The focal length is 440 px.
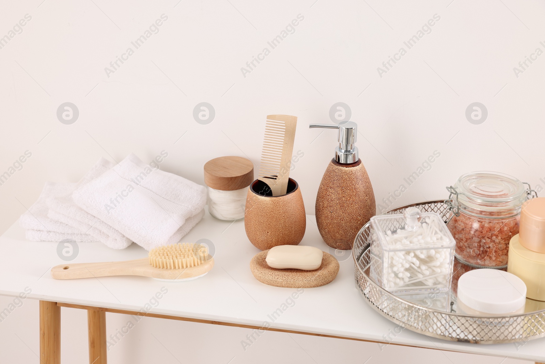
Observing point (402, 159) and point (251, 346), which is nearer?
point (402, 159)

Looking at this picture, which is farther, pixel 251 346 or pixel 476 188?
pixel 251 346

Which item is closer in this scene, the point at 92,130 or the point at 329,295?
the point at 329,295

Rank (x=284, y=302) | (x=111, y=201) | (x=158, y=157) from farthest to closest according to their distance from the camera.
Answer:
(x=158, y=157) → (x=111, y=201) → (x=284, y=302)

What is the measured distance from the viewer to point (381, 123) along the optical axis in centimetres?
75

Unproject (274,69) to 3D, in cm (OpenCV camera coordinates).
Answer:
(0, -19, 76)

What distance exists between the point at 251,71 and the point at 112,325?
0.71 metres

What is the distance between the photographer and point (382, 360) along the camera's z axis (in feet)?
3.15

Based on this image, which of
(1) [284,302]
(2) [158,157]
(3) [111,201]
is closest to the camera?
(1) [284,302]

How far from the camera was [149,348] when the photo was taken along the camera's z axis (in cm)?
107

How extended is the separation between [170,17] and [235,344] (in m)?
0.71

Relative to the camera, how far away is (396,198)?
31.4 inches

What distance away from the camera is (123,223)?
732 mm

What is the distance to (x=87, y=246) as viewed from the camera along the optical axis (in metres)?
0.77

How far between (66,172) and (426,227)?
73 centimetres

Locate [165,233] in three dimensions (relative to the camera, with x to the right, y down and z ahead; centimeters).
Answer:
(-18, 8, 74)

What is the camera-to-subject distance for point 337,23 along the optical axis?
0.71 m

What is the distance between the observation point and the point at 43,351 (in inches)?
32.0

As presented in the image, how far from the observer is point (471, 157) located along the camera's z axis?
75 centimetres

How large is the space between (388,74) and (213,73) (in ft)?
0.99

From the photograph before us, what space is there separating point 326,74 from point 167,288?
42 cm

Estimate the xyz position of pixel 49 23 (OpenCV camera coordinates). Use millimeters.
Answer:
(-413, -293, 824)

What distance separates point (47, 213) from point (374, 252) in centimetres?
58
